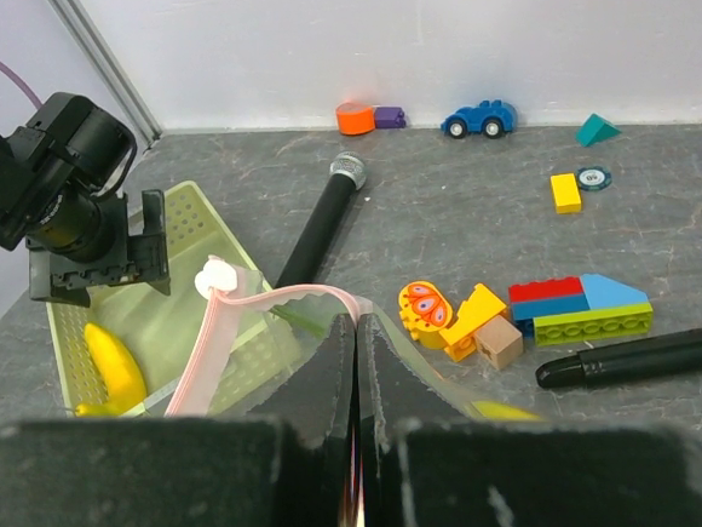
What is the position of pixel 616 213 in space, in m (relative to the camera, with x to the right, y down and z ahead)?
(0.280, -0.052, 0.542)

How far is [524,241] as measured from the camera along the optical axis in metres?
0.552

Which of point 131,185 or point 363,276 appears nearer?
point 363,276

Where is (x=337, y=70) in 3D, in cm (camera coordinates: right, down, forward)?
(-2.0, -28.1, 76.3)

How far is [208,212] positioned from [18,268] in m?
0.370

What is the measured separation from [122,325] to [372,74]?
474 millimetres

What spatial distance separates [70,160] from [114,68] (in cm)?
58.2

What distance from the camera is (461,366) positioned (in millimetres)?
476

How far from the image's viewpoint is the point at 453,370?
476mm

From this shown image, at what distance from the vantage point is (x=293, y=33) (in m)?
0.742

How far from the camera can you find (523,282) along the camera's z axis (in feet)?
1.699

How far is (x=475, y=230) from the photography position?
58.3cm

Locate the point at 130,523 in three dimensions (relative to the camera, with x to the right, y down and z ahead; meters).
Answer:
(-0.013, 0.015, 0.031)

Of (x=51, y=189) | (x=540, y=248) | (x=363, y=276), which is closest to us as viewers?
(x=51, y=189)

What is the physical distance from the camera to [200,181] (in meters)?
0.816

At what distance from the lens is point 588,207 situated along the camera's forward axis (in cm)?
55.7

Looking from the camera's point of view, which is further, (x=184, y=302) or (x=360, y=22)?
(x=360, y=22)

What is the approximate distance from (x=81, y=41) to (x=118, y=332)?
53.0 cm

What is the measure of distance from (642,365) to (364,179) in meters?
0.411

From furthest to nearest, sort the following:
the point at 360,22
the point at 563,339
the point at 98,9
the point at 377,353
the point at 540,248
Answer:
1. the point at 98,9
2. the point at 360,22
3. the point at 540,248
4. the point at 563,339
5. the point at 377,353

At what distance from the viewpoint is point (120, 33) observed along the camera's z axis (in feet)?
2.820

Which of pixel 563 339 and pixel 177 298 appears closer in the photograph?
pixel 563 339

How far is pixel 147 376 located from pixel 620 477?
0.602m
